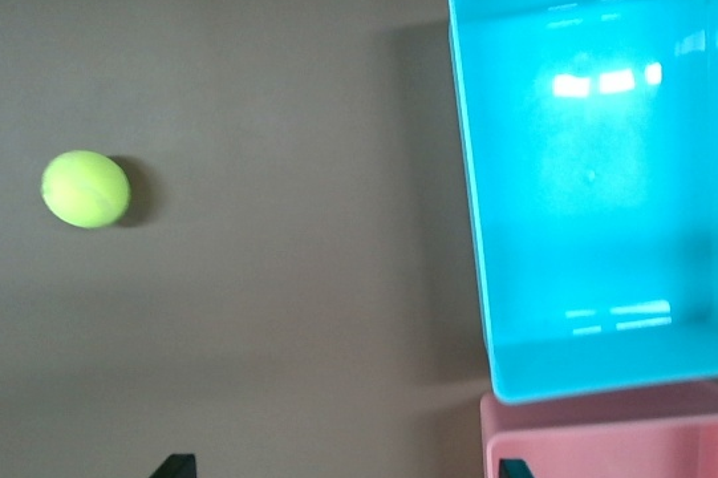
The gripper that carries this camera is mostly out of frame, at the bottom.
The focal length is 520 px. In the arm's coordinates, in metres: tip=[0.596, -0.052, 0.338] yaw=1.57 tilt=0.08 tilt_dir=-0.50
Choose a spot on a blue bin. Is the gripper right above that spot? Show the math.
Blue bin: pixel (631, 93)
Going straight down, the gripper lands at: (385, 277)
Error right in the picture ≈ 0.222 m
Error up in the picture ≈ 0.166 m
Picture right, in the arm's axes = (cos(yaw), sin(yaw)) = (cos(1.57), sin(1.57)) = (0.001, 1.000)
Picture up, in the arm's axes = (-sin(yaw), cos(yaw)) = (-1.000, 0.001)
Move = error right · picture right + error up · picture up = 0.222 · (0.001, 1.000) + 0.166 · (-1.000, 0.001) = (-0.166, 0.222) m
Target = tip + move = (0.596, -0.052) + (-0.166, 0.222) = (0.430, 0.170) m
Length of the move = √((-0.166)² + 0.222²) = 0.277 m
Lined up (within 0.02 m)? 0.277 ≥ 0.02, so no
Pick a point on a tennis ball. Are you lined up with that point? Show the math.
Tennis ball: pixel (85, 187)
Going straight down, the gripper lands at: (385, 277)
Error right in the picture ≈ -0.254 m
Error up in the picture ≈ 0.089 m
Picture right, in the arm's axes = (cos(yaw), sin(yaw)) = (cos(1.57), sin(1.57)) = (0.001, 1.000)
Picture up, in the arm's axes = (-sin(yaw), cos(yaw)) = (-1.000, 0.001)
Move = error right · picture right + error up · picture up = -0.254 · (0.001, 1.000) + 0.089 · (-1.000, 0.001) = (-0.089, -0.254) m
Target = tip + move = (0.596, -0.052) + (-0.089, -0.254) = (0.507, -0.306) m
Length of the move = √((-0.089)² + (-0.254)²) = 0.269 m
Lined up (within 0.02 m)? 0.269 ≥ 0.02, so no
